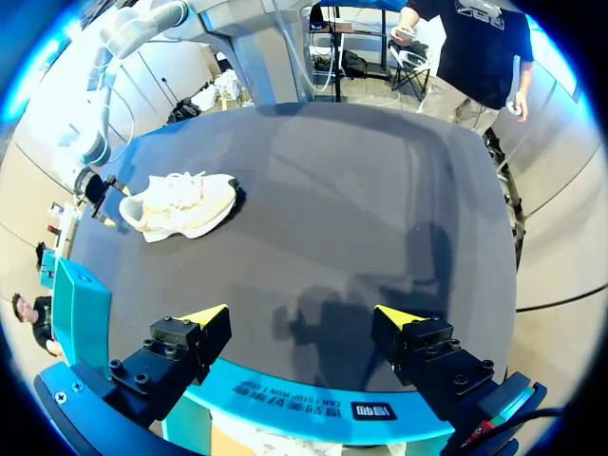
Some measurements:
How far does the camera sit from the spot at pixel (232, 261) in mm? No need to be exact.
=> 344
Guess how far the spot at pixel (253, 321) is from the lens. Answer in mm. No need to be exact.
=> 301
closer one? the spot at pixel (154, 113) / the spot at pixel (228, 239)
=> spot at pixel (228, 239)
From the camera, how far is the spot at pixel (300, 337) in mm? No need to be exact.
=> 282
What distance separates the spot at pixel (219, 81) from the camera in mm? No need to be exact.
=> 1716
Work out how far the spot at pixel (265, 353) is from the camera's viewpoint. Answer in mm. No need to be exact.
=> 278
